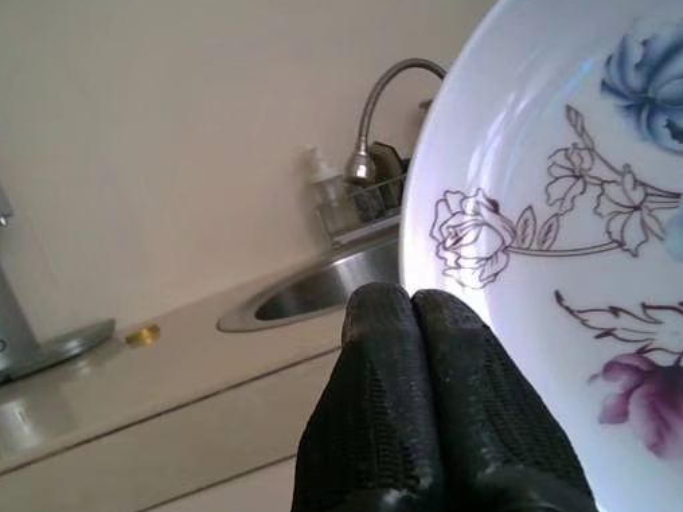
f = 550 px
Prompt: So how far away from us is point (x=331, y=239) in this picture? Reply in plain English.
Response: About 93.6 cm from the camera.

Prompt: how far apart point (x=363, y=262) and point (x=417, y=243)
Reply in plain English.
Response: Around 74.0 cm, point to point.

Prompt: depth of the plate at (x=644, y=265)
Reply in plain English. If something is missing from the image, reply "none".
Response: It's about 13.2 cm away.

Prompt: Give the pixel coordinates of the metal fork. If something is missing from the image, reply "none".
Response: none

